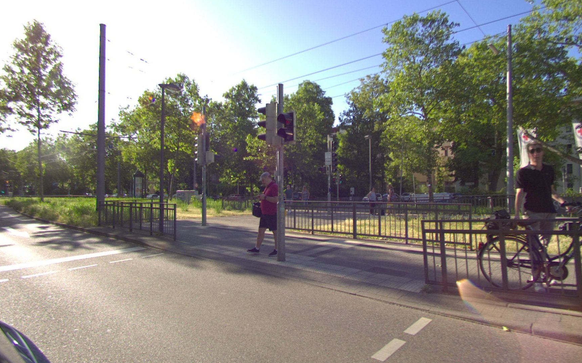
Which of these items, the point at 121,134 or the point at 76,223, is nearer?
the point at 76,223

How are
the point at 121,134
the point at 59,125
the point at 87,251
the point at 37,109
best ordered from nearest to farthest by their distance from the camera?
the point at 87,251, the point at 37,109, the point at 59,125, the point at 121,134

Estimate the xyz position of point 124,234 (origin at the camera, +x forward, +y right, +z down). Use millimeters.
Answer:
(11636, -5748, 1781)

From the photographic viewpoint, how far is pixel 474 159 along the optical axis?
146 feet

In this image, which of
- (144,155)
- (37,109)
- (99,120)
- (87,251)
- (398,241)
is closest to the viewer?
(398,241)

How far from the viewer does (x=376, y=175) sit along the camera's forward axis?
2185 inches

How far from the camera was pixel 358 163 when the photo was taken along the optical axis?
53777 mm

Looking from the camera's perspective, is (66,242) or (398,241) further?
(66,242)

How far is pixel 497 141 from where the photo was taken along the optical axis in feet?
155

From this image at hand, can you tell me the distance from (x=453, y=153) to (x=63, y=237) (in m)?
55.6

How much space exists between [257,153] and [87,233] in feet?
90.9

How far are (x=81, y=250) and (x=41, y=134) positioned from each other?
20797mm

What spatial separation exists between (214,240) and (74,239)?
18.4 feet

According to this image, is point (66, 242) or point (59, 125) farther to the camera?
point (59, 125)

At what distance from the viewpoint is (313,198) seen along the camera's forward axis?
52.6 metres

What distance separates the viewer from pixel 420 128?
84.9 ft

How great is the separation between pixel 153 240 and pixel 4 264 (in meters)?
3.39

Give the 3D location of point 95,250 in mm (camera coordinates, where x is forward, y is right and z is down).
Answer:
(9430, -5489, 1901)

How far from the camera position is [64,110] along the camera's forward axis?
79.9ft

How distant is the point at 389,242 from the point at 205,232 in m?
6.58

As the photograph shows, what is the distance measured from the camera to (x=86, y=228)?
12928 millimetres

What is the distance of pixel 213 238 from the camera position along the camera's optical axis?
34.4 ft

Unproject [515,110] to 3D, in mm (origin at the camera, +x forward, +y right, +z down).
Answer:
(23515, 15852, -4894)
